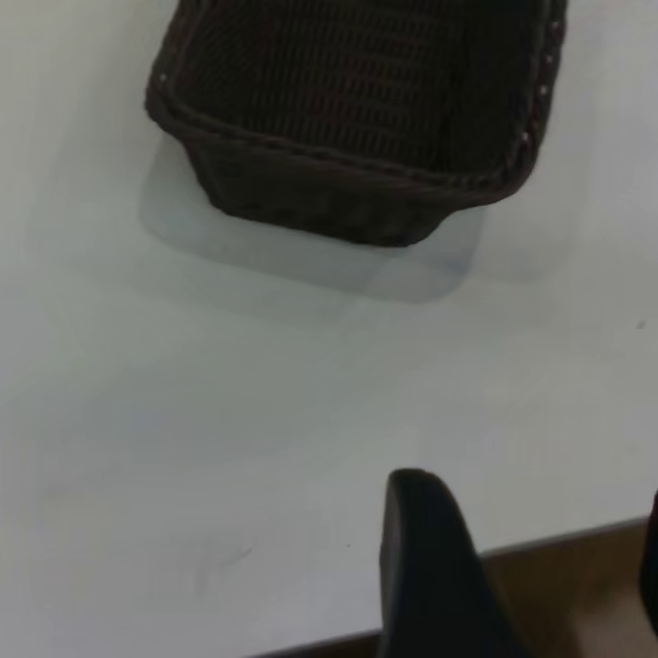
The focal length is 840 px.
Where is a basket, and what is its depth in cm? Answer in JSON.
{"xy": [363, 124], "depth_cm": 53.0}
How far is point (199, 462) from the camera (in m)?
0.450
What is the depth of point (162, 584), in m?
0.423
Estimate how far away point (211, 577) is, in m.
0.424
